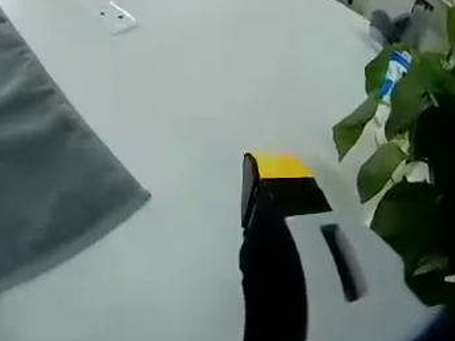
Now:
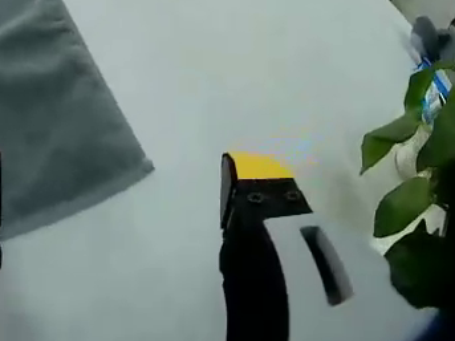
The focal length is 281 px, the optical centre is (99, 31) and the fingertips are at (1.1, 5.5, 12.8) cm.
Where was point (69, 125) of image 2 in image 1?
[67, 172]
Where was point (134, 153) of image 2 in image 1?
[131, 186]
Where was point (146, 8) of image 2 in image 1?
[118, 63]
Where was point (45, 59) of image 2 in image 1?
[37, 119]
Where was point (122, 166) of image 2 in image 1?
[122, 199]
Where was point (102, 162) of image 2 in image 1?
[103, 199]
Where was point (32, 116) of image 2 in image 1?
[33, 169]
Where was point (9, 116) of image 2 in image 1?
[13, 172]
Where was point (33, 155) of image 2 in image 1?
[42, 202]
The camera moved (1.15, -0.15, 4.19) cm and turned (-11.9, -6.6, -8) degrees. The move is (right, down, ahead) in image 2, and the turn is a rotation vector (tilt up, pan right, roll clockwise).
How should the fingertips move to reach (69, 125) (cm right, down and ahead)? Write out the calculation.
In image 1: (67, 172)
Lens distortion: too large to triangulate
Depth by eye: about 23.6 cm
Right of the camera: about -2.6 cm
Down from the camera: about 8.3 cm
Offset = (right, down, depth) - fingertips = (-2.6, 8.3, 23.6) - (1.1, 5.5, 12.8) = (-3.7, 2.8, 10.8) cm
Between the fingers? no
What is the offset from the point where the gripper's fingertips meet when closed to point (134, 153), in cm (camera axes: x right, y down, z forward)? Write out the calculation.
In image 1: (131, 186)
Lens distortion: too large to triangulate
Depth by eye: about 22.1 cm
Right of the camera: about 3.0 cm
Down from the camera: about 10.3 cm
Offset = (right, down, depth) - fingertips = (3.0, 10.3, 22.1) - (1.1, 5.5, 12.8) = (1.9, 4.8, 9.3) cm
Between the fingers? no
